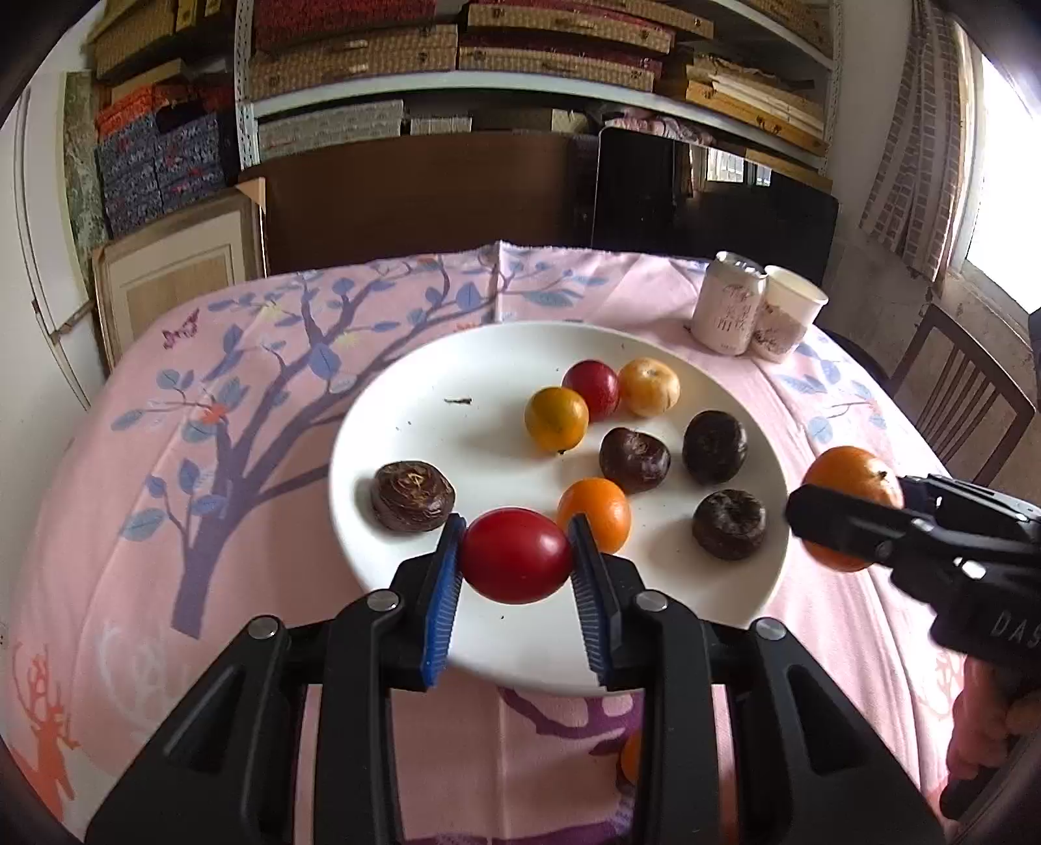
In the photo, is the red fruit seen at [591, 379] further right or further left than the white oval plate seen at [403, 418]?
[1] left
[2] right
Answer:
2
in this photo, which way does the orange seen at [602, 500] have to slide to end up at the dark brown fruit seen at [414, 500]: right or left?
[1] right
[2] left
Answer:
2
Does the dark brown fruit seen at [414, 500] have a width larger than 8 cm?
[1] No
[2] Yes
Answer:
1
